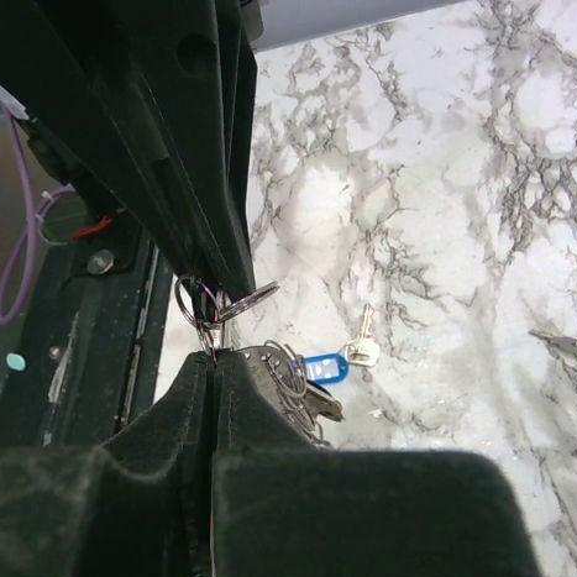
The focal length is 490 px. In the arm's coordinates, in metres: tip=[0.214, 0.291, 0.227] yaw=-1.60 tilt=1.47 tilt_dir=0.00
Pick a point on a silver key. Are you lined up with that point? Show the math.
Silver key: at (362, 351)
Spot straight below the gripper: (222, 363)
Gap right in the picture ≈ 0.042 m
Gap up in the picture ≈ 0.106 m
Picture right, in the arm's axes = (cos(yaw), sin(yaw)) = (cos(-1.60), sin(-1.60)) = (-0.029, -1.000)
Picture up, in the arm's axes = (-sin(yaw), cos(yaw)) = (1.000, -0.029)
Move = gap right · picture right + gap up · picture up = 0.042 · (-0.029, -1.000) + 0.106 · (1.000, -0.029) = (0.105, -0.045) m
Goal = tip + move = (0.214, 0.291) + (0.105, -0.045) = (0.319, 0.246) m
Distance to move = √(0.105² + (-0.045)²) = 0.114 m
Lined up (within 0.02 m)? 0.114 ≥ 0.02, so no
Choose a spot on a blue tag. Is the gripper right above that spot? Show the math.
Blue tag: at (326, 370)
Spot straight below the gripper: (222, 363)
Gap right in the picture ≈ 0.013 m
Gap up in the picture ≈ 0.094 m
Picture right, in the arm's axes = (cos(yaw), sin(yaw)) = (cos(-1.60), sin(-1.60)) = (-0.029, -1.000)
Picture up, in the arm's axes = (-sin(yaw), cos(yaw)) = (1.000, -0.029)
Move = gap right · picture right + gap up · picture up = 0.013 · (-0.029, -1.000) + 0.094 · (1.000, -0.029) = (0.094, -0.016) m
Goal = tip + move = (0.214, 0.291) + (0.094, -0.016) = (0.308, 0.275) m
Distance to move = √(0.094² + (-0.016)²) = 0.095 m
Lined up (within 0.02 m)? 0.095 ≥ 0.02, so no
